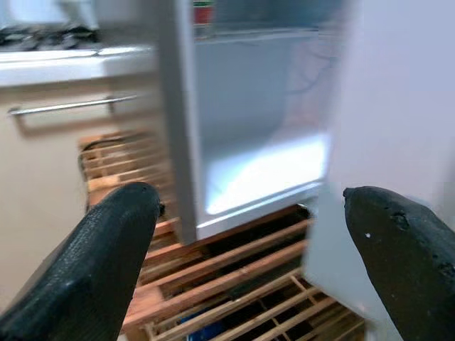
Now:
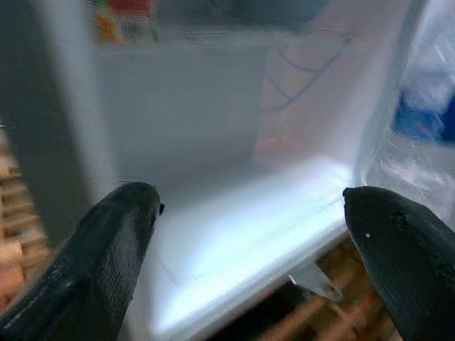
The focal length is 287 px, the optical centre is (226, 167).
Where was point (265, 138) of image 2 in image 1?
[291, 116]
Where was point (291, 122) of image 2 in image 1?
[311, 102]
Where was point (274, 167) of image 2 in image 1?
[296, 136]
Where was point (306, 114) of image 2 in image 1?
[324, 95]
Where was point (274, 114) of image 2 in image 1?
[298, 96]
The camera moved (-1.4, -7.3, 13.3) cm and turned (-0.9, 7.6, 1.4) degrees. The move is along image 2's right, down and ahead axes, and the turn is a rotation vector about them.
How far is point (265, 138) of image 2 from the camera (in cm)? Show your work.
In image 1: (291, 116)
Lens distortion: small
Corrected for the turn = (291, 116) rotated by (0.9, -7.6, -1.4) degrees = (251, 111)
Parallax in y = 111 − 138 = -27 px
Pixels from centre = 111 − 167 = -56 px
Depth = (focal length × move down − pixels from centre × move ahead) / parallax = (287 × (-7.3) − (-56) × 13.3) / (-27) = (-2095.1 − (-744.8)) / (-27) = -1350.3 / (-27) = 50.0 cm
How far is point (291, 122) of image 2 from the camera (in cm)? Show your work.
In image 1: (311, 102)
Lens distortion: small
Corrected for the turn = (311, 102) rotated by (0.9, -7.6, -1.4) degrees = (270, 98)
Parallax in y = 98 − 122 = -24 px
Pixels from centre = 98 − 167 = -69 px
Depth = (focal length × move down − pixels from centre × move ahead) / parallax = (287 × (-7.3) − (-69) × 13.3) / (-24) = (-2095.1 − (-917.7)) / (-24) = -1177.4 / (-24) = 49.1 cm
